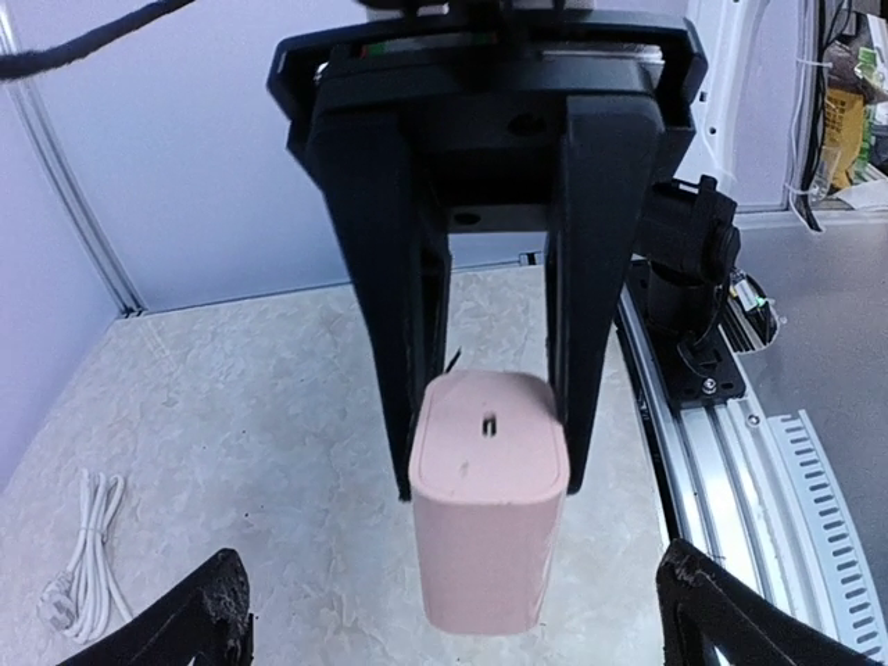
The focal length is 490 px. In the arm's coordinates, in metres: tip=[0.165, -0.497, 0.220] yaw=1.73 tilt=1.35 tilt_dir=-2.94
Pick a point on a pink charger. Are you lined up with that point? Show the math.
Pink charger: pixel (489, 461)
Going straight down, the gripper lands at: (451, 576)
Gap right in the image ≈ 0.012 m
Gap up in the image ≈ 0.008 m
Image right, in the arm's axes = (cos(yaw), sin(yaw)) = (cos(1.73), sin(1.73)) = (-0.159, 0.987)
Image up, in the arm's axes = (-sin(yaw), cos(yaw)) = (-0.987, -0.159)
Move = gap right * image right + gap up * image up = 0.012 * (-0.159, 0.987) + 0.008 * (-0.987, -0.159) = (-0.010, 0.011) m
Goal = tip + move = (0.165, -0.497) + (-0.010, 0.011) = (0.155, -0.486) m
Distance to move = sqrt((-0.010)^2 + 0.011^2) = 0.015 m
Lined up (within 0.02 m)? 0.015 < 0.02, so yes
